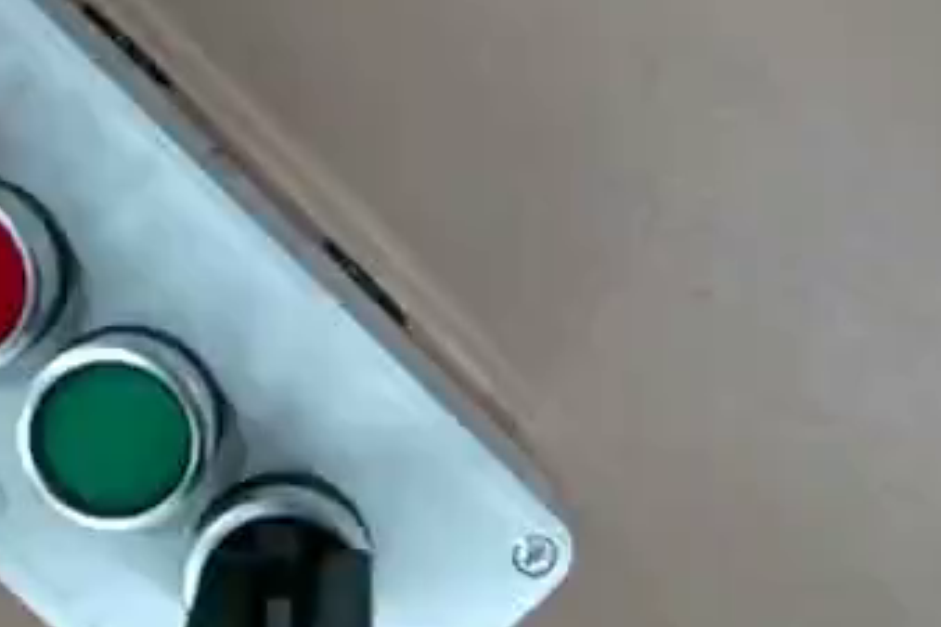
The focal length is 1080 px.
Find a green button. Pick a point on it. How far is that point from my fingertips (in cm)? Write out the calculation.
Where the fingertips would meet: at (301, 597), depth: about 15.6 cm
Green button: at (112, 438), depth: about 15.7 cm
Ahead = object depth - fingertip depth = 15.7 - 15.6 = 0.1 cm
Right of the fingertips: about -2.8 cm
Down from the fingertips: about -2.3 cm
Total distance = sqrt(ahead^2 + right^2 + down^2) = sqrt(0.1^2 + (-2.8)^2 + (-2.3)^2) = 3.6 cm
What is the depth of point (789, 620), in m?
0.240
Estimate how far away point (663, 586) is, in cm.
24.0
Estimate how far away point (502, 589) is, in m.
0.171
